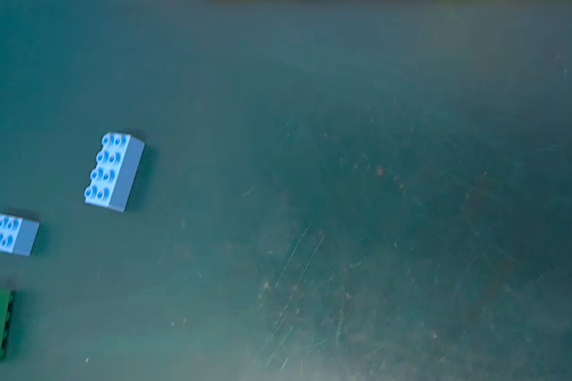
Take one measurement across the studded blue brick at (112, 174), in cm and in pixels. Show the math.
True size ≈ 6.4 cm
Opposite edges: (103, 206), (125, 134)
Apparent size = √((125 − 103)² + (206 − 134)²) = 75 px
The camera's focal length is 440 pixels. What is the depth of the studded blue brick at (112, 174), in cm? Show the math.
Depth = focal length × true size ÷ apparent size = 440 × 6.4 ÷ 75 = 37.5 cm
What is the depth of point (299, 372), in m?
0.298
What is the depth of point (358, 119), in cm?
33.3
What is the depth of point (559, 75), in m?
0.282
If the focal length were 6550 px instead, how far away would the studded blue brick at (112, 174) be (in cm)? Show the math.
Depth = focal length × true size ÷ apparent size = 6550 × 6.4 ÷ 75 = 558.9 cm
